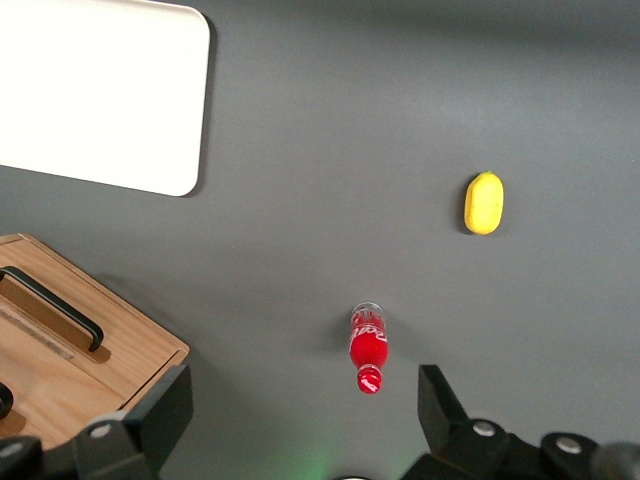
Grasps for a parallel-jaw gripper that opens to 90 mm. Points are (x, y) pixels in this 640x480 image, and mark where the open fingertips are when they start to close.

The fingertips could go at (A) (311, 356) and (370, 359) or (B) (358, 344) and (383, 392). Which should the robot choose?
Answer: B

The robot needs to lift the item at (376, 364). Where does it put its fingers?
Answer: [[346, 357], [393, 375]]

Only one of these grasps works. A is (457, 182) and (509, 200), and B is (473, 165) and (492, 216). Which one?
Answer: A

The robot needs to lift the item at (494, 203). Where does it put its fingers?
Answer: [[455, 205], [504, 200]]

